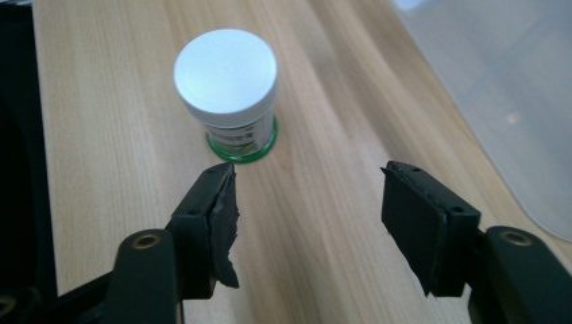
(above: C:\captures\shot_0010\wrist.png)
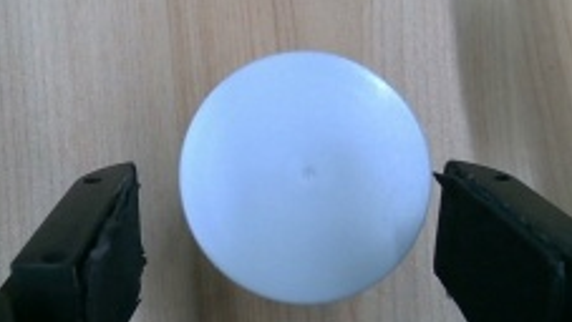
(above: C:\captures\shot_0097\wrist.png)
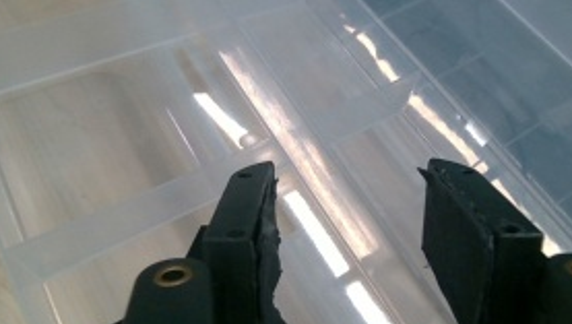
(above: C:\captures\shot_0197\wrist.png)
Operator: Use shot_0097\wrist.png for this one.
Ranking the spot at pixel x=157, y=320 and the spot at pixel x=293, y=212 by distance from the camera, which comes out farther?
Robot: spot at pixel x=157, y=320
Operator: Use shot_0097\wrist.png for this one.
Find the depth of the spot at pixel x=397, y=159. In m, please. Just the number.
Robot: 0.089
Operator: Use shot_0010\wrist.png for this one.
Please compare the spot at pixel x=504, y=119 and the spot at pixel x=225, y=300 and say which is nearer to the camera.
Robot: spot at pixel x=225, y=300
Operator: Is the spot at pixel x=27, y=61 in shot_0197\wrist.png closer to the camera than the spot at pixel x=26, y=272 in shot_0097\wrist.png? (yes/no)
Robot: no
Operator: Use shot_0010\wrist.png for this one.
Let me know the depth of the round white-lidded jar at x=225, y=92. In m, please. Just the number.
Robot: 0.111
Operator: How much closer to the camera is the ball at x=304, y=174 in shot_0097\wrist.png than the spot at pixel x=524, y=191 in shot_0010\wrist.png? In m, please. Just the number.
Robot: 0.067
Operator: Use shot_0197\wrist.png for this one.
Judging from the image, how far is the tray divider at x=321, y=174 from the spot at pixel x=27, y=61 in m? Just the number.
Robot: 0.234
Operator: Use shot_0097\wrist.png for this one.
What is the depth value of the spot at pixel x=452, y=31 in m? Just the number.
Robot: 0.150
